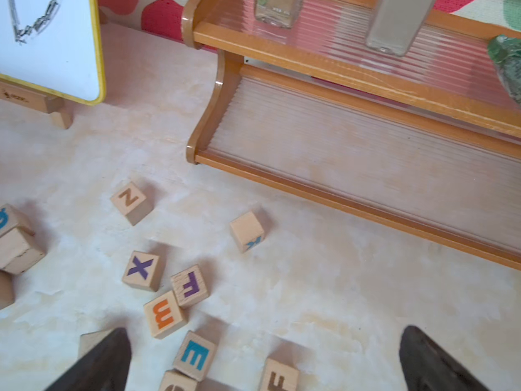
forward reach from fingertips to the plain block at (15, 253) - 6.2 in
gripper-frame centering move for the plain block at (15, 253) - 9.8 in left, then 3.7 in down
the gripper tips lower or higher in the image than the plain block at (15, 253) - lower
